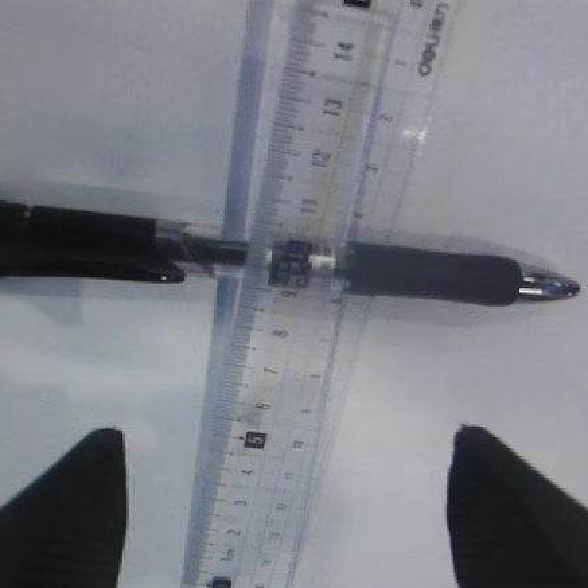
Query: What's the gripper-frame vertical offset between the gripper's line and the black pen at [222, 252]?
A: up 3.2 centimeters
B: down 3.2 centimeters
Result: A: up 3.2 centimeters
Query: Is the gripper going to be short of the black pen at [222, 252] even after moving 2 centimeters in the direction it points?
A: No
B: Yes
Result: B: Yes
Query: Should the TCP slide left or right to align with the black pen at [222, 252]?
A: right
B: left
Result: B: left
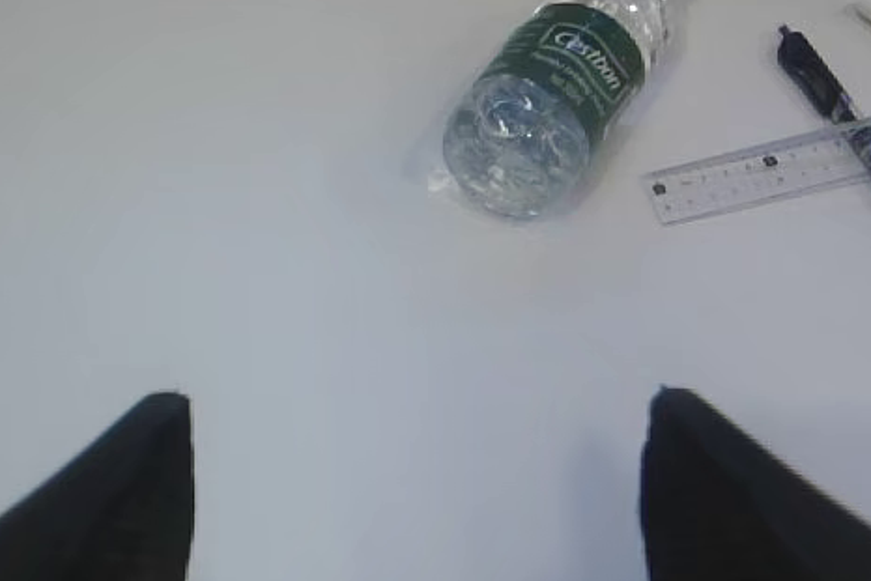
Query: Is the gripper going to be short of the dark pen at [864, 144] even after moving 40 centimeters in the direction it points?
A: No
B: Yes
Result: A: No
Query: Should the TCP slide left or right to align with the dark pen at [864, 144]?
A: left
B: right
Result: B: right
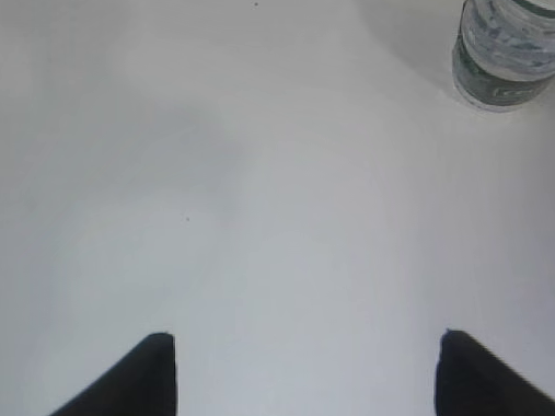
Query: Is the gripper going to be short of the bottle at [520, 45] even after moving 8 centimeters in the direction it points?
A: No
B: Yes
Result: B: Yes
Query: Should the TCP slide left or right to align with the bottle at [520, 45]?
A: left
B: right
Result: B: right
